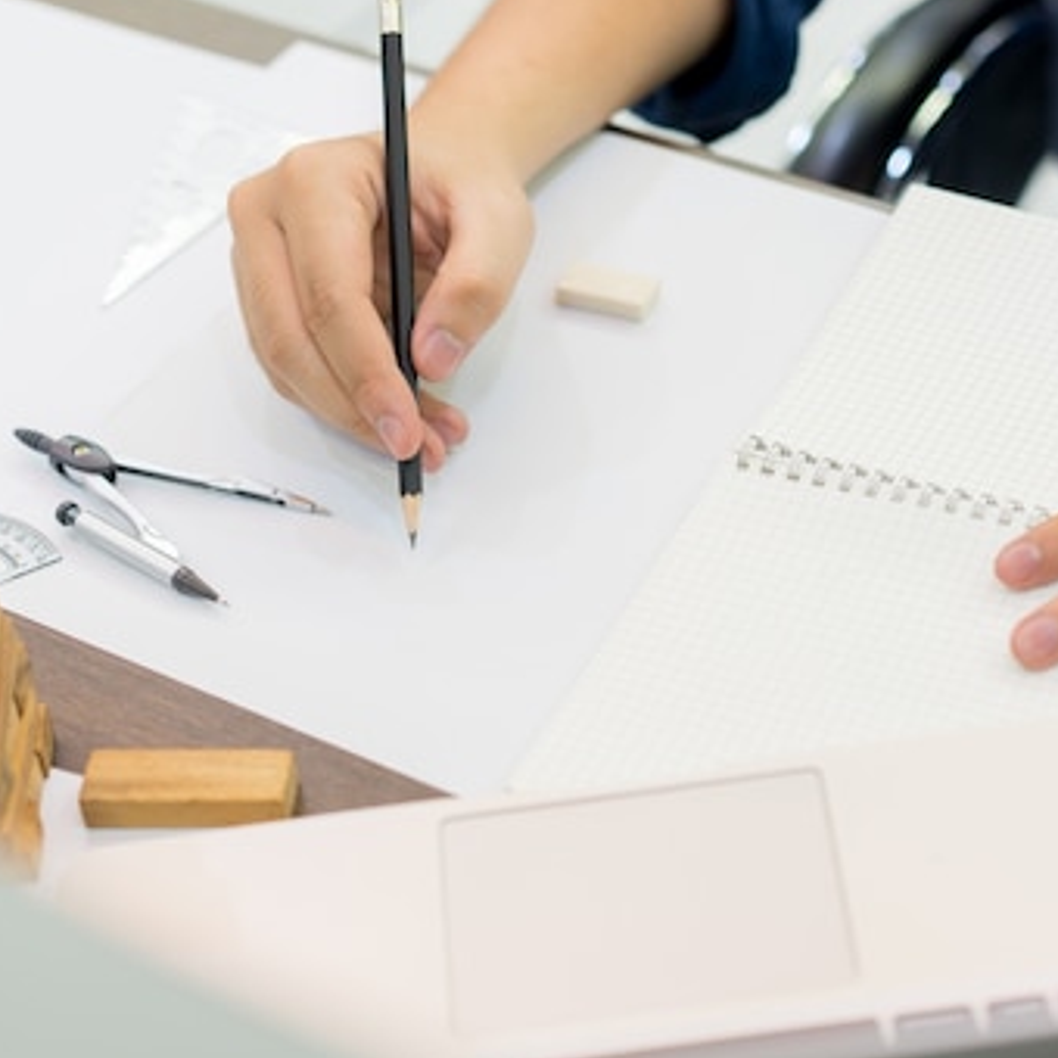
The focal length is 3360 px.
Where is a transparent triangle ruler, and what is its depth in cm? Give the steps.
Location: (194, 185)
Endpoints: (104, 306), (247, 116)
Span in the image = √((247 - 104)² + (306 - 116)²) = 238 px
True span ≈ 8.3 cm
Distance from the camera = focal length × true span / span in the image = 3360 × 8.3 / 238 = 117.2 cm
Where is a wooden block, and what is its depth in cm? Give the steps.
Location: (188, 785)
Endpoints: (82, 788), (297, 785)
Span in the image = √((297 - 82)² + (788 - 785)²) = 215 px
True span ≈ 6.0 cm
Distance from the camera = focal length × true span / span in the image = 3360 × 6.0 / 215 = 93.8 cm
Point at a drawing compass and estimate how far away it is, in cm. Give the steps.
Location: (113, 468)
Endpoints: (14, 434), (328, 511)
Span in the image = √((328 - 14)² + (511 - 434)²) = 323 px
True span ≈ 10.0 cm
Distance from the camera = focal length × true span / span in the image = 3360 × 10.0 / 323 = 104.0 cm
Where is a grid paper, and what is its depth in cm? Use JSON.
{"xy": [916, 580], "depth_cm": 99.4}
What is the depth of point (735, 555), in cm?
100.6
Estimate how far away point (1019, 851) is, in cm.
89.0
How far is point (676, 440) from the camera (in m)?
1.05
